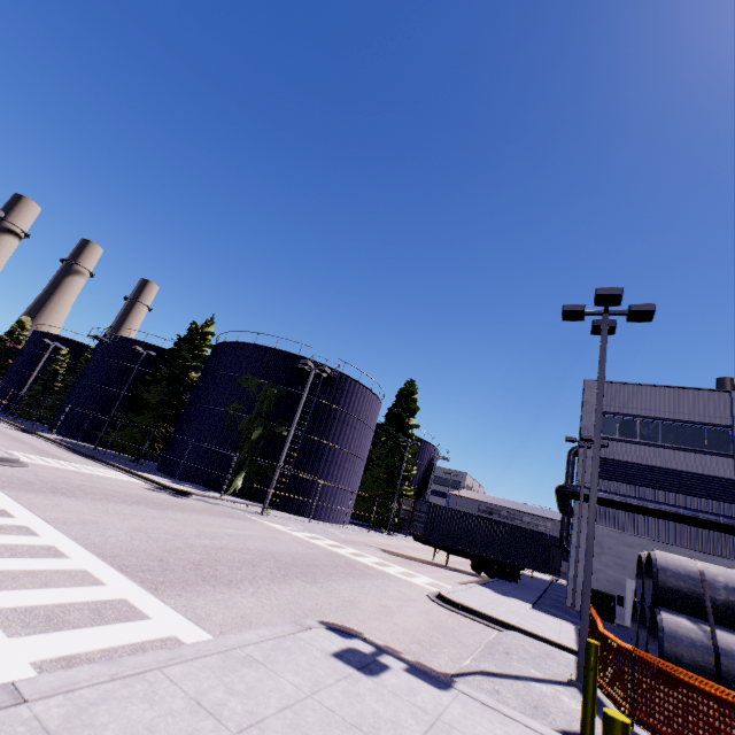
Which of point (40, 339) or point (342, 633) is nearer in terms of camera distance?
point (342, 633)

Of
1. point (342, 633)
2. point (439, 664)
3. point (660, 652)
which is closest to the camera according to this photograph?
point (342, 633)

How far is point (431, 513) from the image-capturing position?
24797mm

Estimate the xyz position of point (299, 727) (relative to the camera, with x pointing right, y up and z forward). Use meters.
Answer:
(-0.71, -3.73, 3.81)

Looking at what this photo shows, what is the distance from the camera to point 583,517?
23812 millimetres

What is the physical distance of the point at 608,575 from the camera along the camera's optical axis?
73.0 feet

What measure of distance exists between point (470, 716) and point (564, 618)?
1647cm

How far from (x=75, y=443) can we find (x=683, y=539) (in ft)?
155

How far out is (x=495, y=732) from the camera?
4898 millimetres

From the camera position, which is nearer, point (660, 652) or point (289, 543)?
point (660, 652)

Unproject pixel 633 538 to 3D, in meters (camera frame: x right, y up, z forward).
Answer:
(16.27, -10.43, 22.48)

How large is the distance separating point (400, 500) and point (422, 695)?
131 ft

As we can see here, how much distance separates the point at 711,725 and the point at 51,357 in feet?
227

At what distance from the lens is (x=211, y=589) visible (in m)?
7.79

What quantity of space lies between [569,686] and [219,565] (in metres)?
8.68

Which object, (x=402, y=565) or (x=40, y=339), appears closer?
(x=402, y=565)

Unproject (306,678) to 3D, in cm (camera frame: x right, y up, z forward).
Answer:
(-81, -407, 482)

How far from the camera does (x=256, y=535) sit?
51.4 ft

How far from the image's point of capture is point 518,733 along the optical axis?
5.05 meters

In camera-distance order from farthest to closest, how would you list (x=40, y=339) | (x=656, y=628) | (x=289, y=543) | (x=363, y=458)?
(x=40, y=339) → (x=363, y=458) → (x=289, y=543) → (x=656, y=628)

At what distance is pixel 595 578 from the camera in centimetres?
2245

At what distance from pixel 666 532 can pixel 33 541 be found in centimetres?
2926

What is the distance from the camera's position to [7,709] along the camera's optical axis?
2969 mm
